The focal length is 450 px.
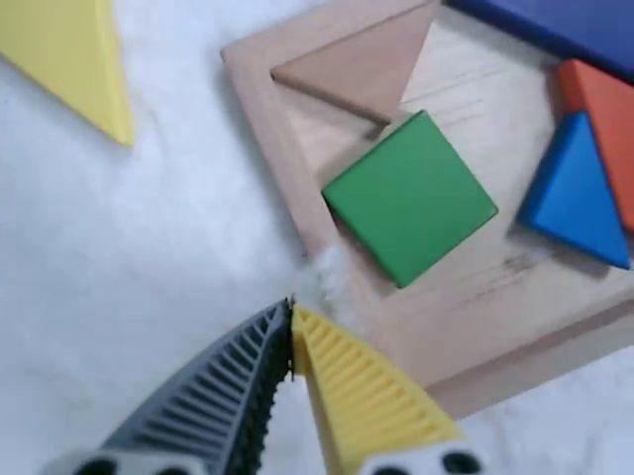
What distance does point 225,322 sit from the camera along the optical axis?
0.439 feet

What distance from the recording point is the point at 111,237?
5.10 inches

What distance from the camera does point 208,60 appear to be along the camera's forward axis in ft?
0.412

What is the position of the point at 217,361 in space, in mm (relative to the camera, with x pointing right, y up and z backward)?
(-22, -27, -99)

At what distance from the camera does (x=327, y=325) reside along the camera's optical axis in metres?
0.110

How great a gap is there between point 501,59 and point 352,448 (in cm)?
11.0

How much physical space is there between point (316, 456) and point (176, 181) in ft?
0.308

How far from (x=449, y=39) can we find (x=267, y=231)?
0.244 feet

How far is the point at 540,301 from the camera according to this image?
136 millimetres

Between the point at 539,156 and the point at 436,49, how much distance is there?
4.3 cm

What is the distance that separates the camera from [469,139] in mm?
129

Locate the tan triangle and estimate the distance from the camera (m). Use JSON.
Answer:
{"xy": [362, 69], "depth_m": 0.122}

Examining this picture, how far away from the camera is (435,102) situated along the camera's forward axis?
0.128 meters

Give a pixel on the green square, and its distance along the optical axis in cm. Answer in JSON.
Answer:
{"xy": [411, 196], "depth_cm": 12.3}

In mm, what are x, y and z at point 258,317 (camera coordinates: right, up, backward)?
(-15, -20, -113)

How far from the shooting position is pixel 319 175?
0.421ft
